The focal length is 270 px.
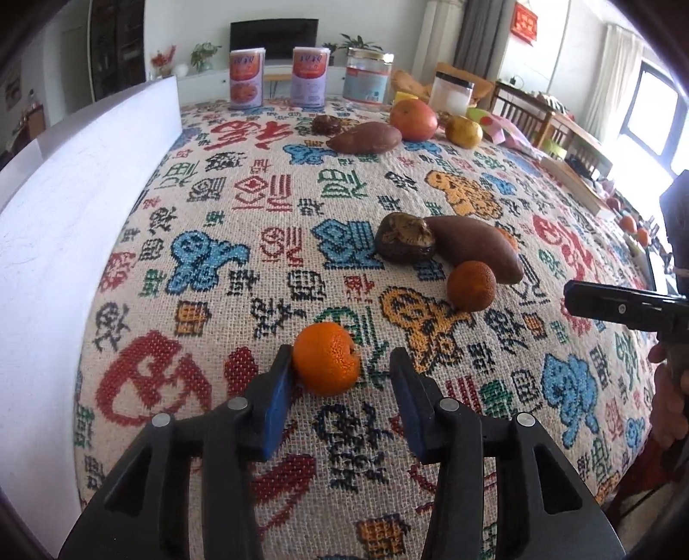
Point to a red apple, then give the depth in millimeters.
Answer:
(413, 119), 298 millimeters

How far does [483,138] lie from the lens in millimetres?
462

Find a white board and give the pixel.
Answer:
(65,224)

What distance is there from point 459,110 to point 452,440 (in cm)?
59.8

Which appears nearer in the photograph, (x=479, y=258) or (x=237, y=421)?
(x=237, y=421)

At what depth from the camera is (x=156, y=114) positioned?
0.183 m

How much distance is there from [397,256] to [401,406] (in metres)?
0.097

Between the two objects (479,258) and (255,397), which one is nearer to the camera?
(255,397)

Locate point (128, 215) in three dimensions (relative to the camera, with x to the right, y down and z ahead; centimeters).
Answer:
(-19.2, -6.3, 17.9)

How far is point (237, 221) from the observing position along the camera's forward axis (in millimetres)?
185

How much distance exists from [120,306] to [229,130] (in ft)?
0.955

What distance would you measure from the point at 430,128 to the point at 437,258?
23.8cm

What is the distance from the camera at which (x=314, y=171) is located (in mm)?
245

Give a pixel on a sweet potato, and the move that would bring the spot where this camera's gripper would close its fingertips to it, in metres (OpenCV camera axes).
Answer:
(476,249), offset (0.089, -0.058, 0.027)

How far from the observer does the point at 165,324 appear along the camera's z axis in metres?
0.127

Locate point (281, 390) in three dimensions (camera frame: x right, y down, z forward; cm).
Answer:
(-2.1, 3.8, 8.9)

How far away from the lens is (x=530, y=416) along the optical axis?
0.209 ft

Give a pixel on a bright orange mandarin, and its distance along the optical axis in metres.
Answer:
[327,358], 0.104 metres

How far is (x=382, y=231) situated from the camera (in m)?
0.169

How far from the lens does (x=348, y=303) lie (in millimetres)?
152

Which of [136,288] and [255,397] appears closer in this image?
[255,397]

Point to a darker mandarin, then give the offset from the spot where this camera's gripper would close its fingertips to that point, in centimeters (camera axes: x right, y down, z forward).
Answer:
(471, 285), offset (7.7, -3.4, 1.2)

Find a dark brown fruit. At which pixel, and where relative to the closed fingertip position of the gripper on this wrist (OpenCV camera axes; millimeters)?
(405,237), offset (41, -64, 31)
